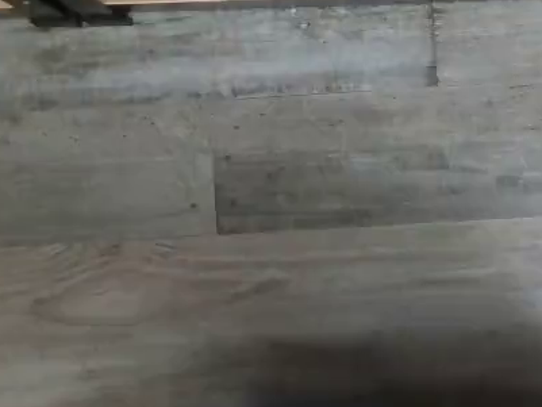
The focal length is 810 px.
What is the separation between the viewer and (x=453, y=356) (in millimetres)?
827

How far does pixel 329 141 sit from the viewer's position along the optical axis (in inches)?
33.43

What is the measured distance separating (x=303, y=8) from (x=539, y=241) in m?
0.346

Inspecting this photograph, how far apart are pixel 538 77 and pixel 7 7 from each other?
1.781 ft

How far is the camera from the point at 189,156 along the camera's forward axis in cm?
86.8

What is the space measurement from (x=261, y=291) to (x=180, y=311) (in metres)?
0.087

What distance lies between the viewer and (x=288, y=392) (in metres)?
0.848

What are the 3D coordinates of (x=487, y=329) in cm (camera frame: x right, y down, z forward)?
(22.1, 12.8, 82.3)

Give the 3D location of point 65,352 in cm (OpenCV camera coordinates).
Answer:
(-21.2, 15.4, 88.0)

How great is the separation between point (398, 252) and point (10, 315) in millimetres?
411

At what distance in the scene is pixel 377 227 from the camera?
840mm

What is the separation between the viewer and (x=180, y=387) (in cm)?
86.4

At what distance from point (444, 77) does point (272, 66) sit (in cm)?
18.1

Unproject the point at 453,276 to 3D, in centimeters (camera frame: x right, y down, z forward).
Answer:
(18.7, 7.5, 82.8)

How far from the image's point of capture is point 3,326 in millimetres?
889

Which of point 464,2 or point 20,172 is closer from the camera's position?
point 464,2

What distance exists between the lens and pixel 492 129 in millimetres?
828

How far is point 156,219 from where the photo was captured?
87.2 cm

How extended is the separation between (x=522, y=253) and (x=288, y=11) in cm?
35.2
